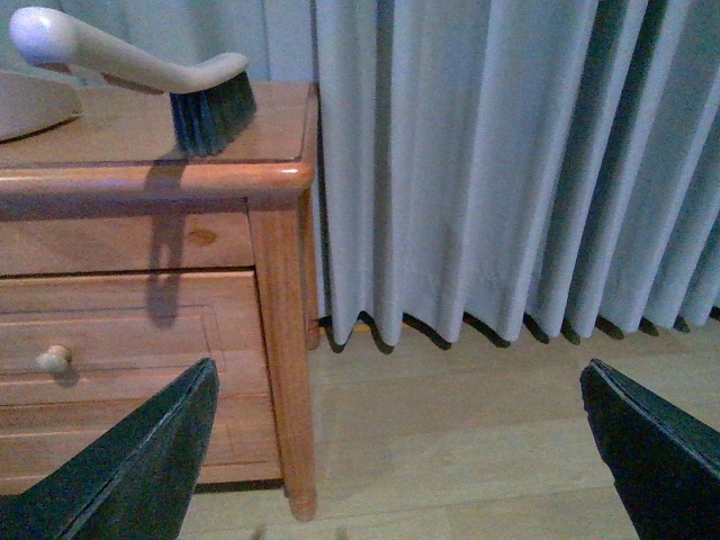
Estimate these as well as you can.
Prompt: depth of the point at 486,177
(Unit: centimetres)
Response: 76.7 centimetres

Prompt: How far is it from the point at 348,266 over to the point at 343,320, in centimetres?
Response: 11.3 centimetres

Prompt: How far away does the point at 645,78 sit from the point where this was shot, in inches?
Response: 26.2 inches

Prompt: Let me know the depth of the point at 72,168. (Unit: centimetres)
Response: 33.1 centimetres

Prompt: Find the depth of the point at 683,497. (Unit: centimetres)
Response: 7.4 centimetres

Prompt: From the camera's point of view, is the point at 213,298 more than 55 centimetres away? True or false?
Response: false

